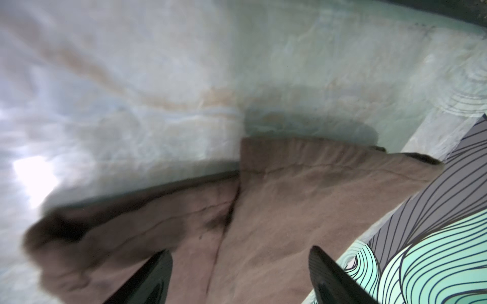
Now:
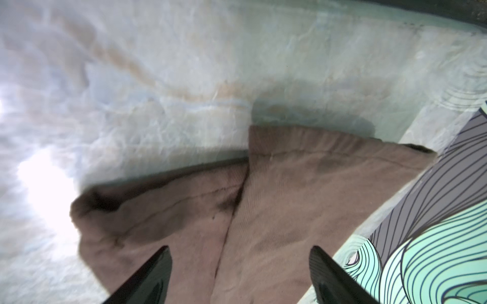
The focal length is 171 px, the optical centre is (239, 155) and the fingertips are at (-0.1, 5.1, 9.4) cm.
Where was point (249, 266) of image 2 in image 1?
[244, 280]
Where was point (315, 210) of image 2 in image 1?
[314, 222]
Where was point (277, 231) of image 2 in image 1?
[273, 244]
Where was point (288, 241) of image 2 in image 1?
[285, 253]
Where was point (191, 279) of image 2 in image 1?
[180, 296]
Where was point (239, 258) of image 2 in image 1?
[232, 276]
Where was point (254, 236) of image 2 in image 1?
[248, 252]
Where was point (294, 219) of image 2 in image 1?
[291, 231]
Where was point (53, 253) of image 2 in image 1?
[15, 281]
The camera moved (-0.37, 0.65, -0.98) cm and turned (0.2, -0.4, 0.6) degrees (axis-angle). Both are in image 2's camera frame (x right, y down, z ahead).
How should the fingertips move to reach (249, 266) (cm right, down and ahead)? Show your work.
Same point in image 1: (244, 280)
Lens distortion: small
Without the rotation = (244, 280) rotated by (-0.2, 0.4, -0.6) degrees = (247, 281)
Disparity in y = 281 - 266 = 15 px
Pixels from centre = 281 - 155 = 126 px
Depth = (focal length * move down - pixels from centre * move ahead) / disparity = (171 * 0.65 - 126 * (-0.98)) / 15 = (111.15 - (-123.48)) / 15 = 234.63 / 15 = 15.6 cm
Right of the camera ~ 0.9 cm
Down from the camera ~ 9.4 cm
From the fingertips = (right, down, depth) - fingertips = (0.9, 9.4, 15.6) - (-0.1, 5.1, 9.4) = (1.0, 4.3, 6.2) cm
Is that point where the fingertips would close? no
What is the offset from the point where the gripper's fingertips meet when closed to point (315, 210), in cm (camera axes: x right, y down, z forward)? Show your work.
Same point in image 1: (314, 222)
Lens distortion: small, but non-square pixels can throw off triangulation
Depth ~ 15.2 cm
Right of the camera ~ 6.8 cm
Down from the camera ~ 4.6 cm
From the fingertips = (right, down, depth) - fingertips = (6.8, 4.6, 15.2) - (-0.1, 5.1, 9.4) = (6.9, -0.5, 5.8) cm
Is that point where the fingertips would close? no
